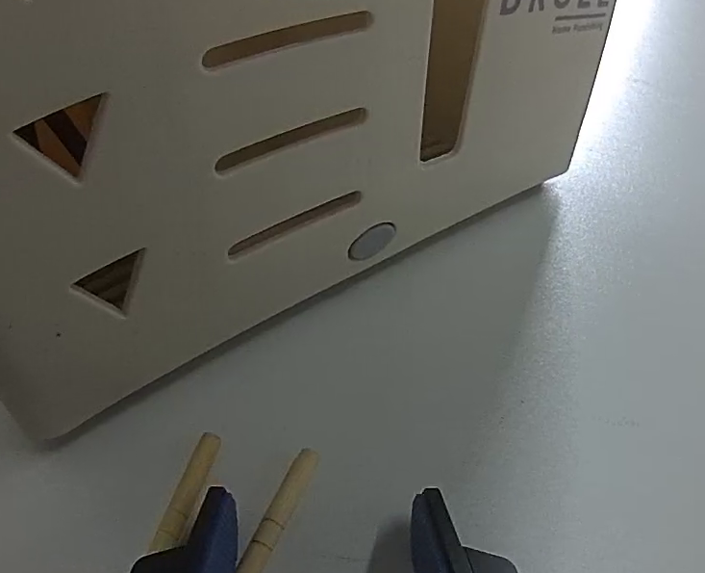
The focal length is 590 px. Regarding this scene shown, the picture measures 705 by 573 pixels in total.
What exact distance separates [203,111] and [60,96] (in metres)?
0.030

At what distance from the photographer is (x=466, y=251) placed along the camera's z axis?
0.196 meters

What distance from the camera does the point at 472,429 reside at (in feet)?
0.487

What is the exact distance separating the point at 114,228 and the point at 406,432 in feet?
0.282

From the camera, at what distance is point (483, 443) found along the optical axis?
14.5 centimetres

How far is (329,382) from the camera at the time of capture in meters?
0.157

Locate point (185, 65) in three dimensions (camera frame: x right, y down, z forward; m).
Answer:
(-0.031, -0.042, 0.103)

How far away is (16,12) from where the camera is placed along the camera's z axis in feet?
0.246

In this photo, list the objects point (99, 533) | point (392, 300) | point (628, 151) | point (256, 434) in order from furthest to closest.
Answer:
point (628, 151) → point (392, 300) → point (256, 434) → point (99, 533)

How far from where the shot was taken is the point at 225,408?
0.149 metres

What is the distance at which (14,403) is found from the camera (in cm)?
12.1

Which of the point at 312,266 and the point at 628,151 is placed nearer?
the point at 312,266

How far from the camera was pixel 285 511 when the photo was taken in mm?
129

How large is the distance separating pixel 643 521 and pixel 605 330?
0.064m

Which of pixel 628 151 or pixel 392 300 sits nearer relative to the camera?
pixel 392 300

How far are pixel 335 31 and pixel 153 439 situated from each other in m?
0.107

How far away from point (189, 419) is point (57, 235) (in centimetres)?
6.3

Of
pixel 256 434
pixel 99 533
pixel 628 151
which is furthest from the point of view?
pixel 628 151

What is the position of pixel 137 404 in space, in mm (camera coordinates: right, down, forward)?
(-58, 31, 148)

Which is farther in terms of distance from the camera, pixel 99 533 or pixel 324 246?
pixel 324 246

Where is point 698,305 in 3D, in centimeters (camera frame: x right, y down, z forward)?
(12.5, 0.3, 18.8)

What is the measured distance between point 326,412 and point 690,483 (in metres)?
0.104

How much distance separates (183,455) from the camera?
0.138 m
